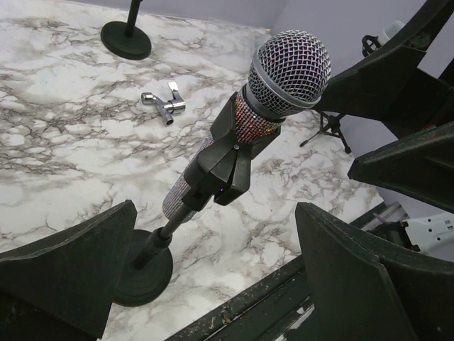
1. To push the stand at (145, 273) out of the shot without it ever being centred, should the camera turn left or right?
right
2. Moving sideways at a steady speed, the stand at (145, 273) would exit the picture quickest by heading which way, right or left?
left
